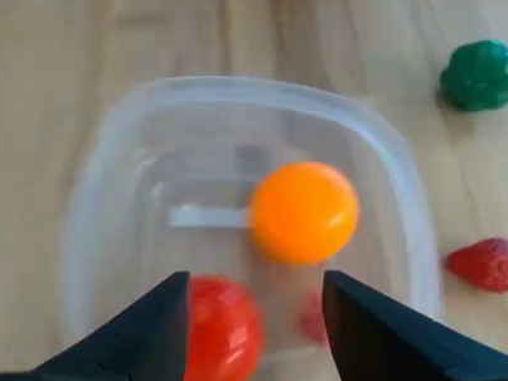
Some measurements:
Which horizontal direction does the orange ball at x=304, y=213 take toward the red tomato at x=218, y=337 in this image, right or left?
left

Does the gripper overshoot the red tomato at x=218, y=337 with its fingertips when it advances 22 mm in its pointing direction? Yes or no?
no

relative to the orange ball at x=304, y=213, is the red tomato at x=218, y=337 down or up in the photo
down

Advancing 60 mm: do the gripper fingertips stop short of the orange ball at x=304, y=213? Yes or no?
yes

